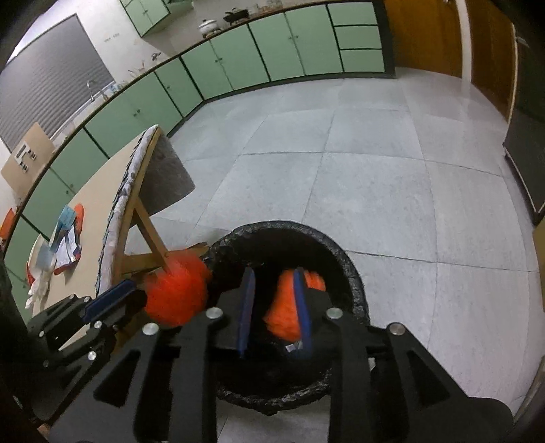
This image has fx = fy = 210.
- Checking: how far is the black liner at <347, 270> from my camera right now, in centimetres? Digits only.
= 30.3
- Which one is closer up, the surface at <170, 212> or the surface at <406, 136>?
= surface at <406, 136>
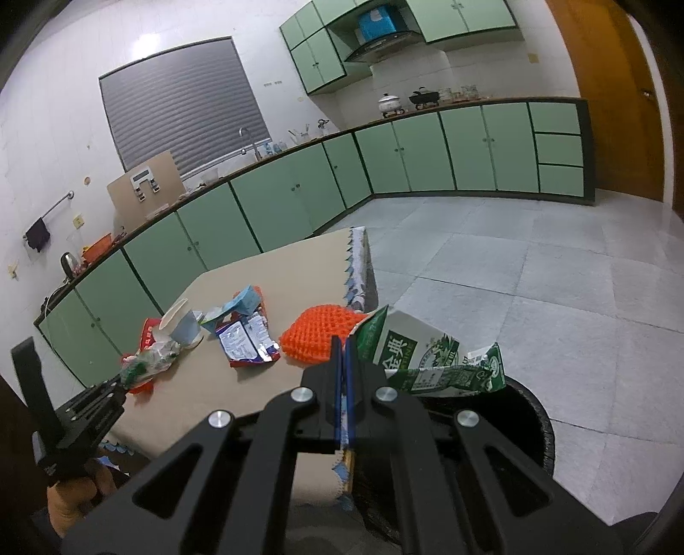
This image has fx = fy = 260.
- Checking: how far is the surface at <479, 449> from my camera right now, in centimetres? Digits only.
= 5.1
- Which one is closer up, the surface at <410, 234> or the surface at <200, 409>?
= surface at <200, 409>
